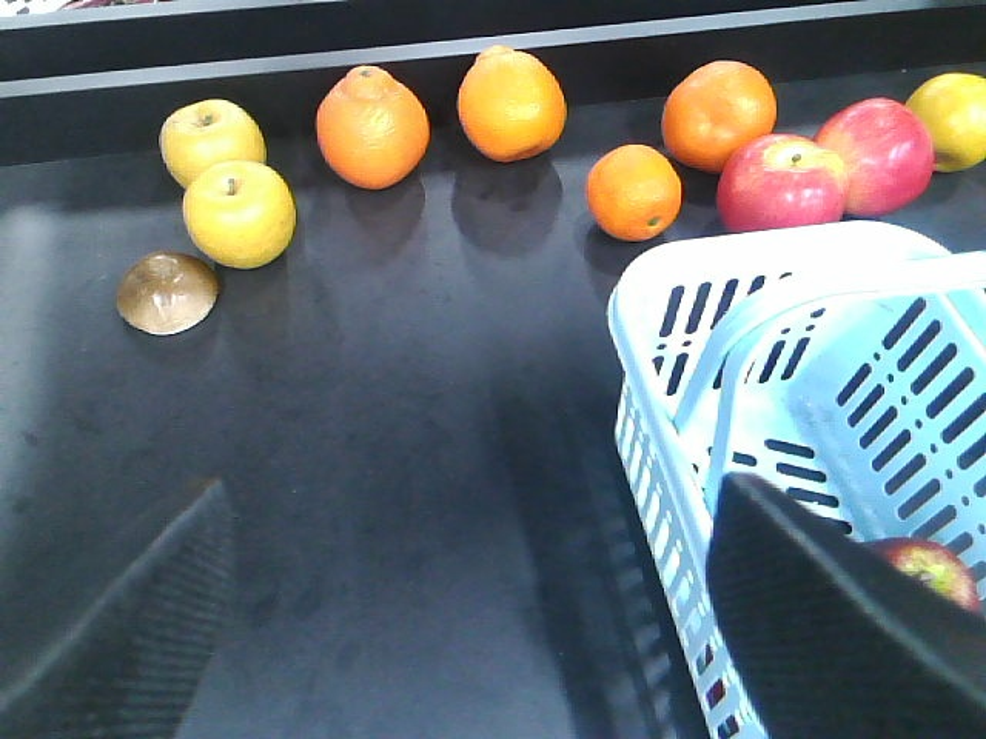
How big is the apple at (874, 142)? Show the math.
Real span ≈ 9.0 cm
Edges: (857, 101), (902, 206)
Span in pixels = √((902 − 857)² + (206 − 101)²) = 114 px
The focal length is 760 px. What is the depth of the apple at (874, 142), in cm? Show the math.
Distance = focal length × real span / span in pixels = 760 × 9.0 / 114 = 60.0 cm
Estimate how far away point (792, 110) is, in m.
0.755
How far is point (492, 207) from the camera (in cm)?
66.2
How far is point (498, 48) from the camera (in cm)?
66.0
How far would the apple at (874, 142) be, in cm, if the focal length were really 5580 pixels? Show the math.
Distance = focal length × real span / span in pixels = 5580 × 9.0 / 114 = 440.5 cm
